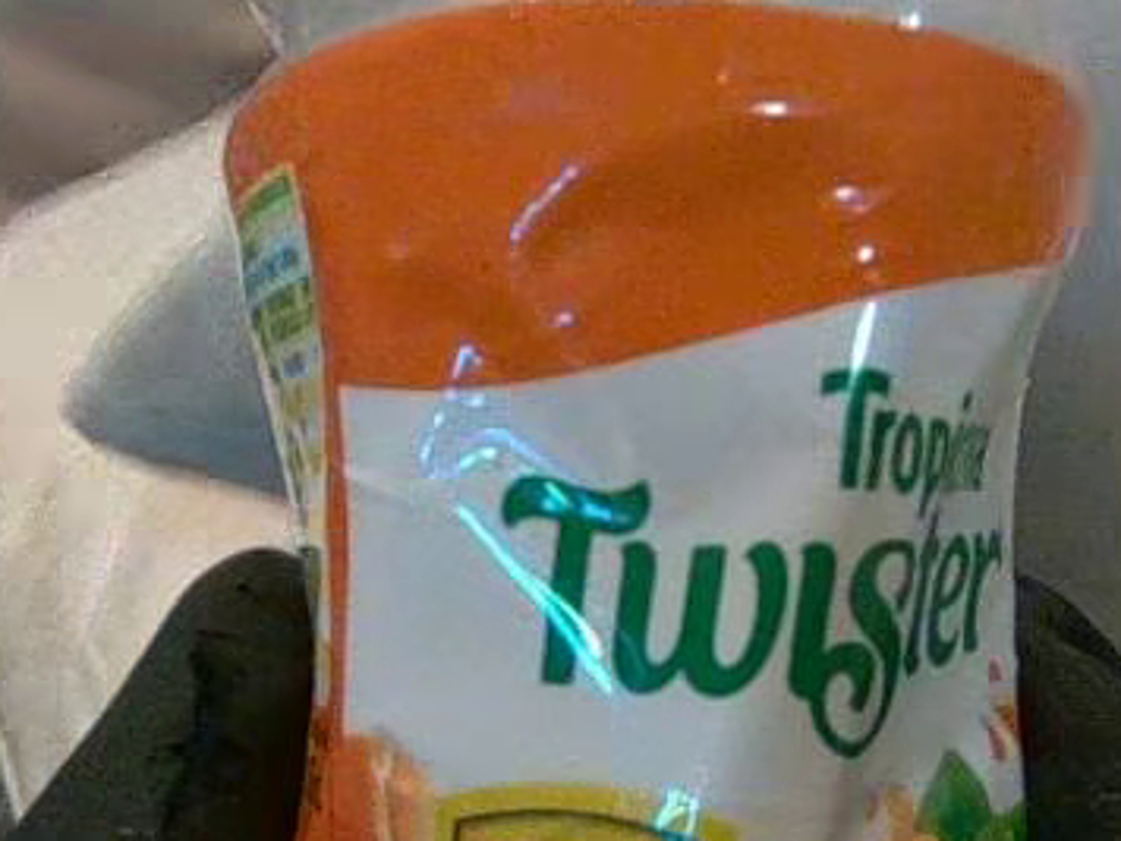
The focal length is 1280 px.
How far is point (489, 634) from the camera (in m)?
0.065
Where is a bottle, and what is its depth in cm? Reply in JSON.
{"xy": [659, 159], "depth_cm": 6.3}
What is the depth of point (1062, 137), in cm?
7.1
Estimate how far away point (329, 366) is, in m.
0.070
